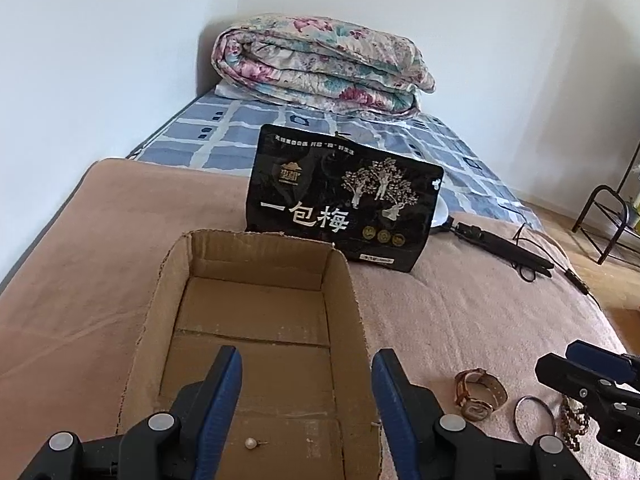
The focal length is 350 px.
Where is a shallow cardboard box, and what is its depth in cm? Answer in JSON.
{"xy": [276, 297], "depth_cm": 37.7}
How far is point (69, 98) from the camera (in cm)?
37.5
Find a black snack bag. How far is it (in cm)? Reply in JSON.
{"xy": [336, 190], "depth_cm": 42.2}
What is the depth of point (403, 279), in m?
0.454
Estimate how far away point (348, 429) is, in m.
0.256
